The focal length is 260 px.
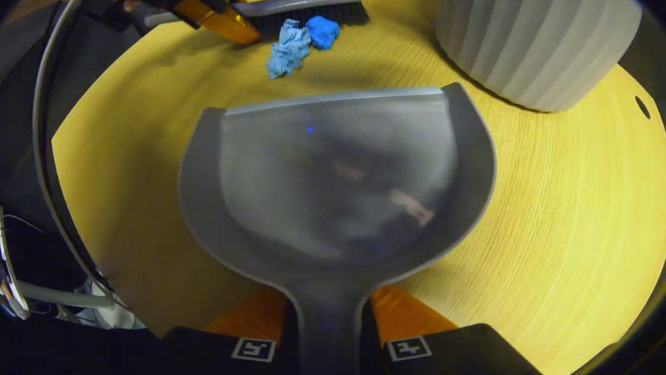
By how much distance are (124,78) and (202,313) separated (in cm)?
43.2

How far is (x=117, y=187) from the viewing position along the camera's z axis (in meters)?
0.197

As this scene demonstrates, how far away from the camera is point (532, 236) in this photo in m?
0.130

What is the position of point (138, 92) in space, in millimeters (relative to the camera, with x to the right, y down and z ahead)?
(-277, -146, 250)

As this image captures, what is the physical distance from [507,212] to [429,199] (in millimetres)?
60

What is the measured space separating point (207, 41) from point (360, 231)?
34.5 centimetres

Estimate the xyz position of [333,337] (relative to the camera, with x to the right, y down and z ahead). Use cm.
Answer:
(0.1, 7.2, 8.9)

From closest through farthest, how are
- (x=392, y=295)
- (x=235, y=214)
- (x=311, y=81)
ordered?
(x=392, y=295) < (x=235, y=214) < (x=311, y=81)

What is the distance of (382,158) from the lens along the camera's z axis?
163 millimetres

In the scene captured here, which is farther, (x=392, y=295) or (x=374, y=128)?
(x=374, y=128)

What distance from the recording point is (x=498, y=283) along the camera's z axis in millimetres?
125

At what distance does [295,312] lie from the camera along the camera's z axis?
9.9 centimetres

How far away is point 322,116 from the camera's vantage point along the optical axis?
0.577ft

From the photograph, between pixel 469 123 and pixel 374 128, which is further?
pixel 374 128

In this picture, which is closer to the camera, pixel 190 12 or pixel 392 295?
pixel 392 295

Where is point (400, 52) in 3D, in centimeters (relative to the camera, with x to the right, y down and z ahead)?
(6.7, -14.7, 20.4)

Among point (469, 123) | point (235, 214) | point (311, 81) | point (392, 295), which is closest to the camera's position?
point (392, 295)

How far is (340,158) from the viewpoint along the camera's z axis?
0.550 feet

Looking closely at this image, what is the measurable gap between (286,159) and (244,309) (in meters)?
0.115

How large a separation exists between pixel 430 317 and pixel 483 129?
0.398 feet

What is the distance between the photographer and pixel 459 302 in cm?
12.6

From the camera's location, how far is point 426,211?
0.148 metres

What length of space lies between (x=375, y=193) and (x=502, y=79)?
5.85 inches
